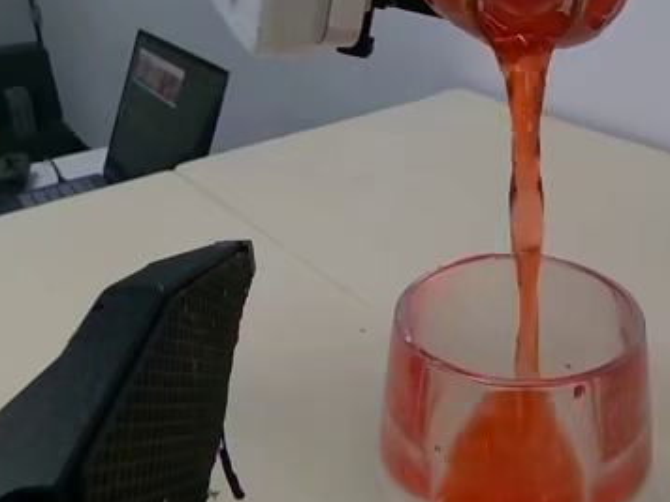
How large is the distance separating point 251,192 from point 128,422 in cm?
62.2

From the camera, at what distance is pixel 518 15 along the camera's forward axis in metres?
0.163

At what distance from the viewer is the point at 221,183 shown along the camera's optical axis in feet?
2.340

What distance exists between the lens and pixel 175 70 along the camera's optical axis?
1001 millimetres

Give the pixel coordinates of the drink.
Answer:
[527,194]

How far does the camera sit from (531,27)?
0.539 feet

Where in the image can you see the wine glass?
(520, 474)

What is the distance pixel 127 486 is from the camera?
0.068 metres

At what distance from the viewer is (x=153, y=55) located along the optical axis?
40.55 inches

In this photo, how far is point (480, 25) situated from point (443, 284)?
0.071 meters

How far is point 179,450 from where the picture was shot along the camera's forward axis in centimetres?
7.9

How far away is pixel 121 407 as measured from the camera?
6.6cm

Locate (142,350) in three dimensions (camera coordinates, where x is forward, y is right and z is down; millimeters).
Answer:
(71, -17, 9)

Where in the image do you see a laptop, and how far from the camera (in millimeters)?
(162,98), 1017 millimeters

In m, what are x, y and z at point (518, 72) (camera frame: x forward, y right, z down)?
(0.172, 0.044, -0.043)
